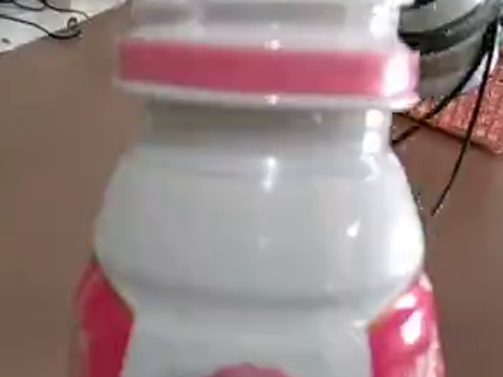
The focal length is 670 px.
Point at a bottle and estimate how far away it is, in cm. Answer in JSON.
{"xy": [261, 324], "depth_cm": 7.6}
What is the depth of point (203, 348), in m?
0.08
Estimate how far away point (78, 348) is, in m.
0.08
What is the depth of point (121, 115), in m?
0.80
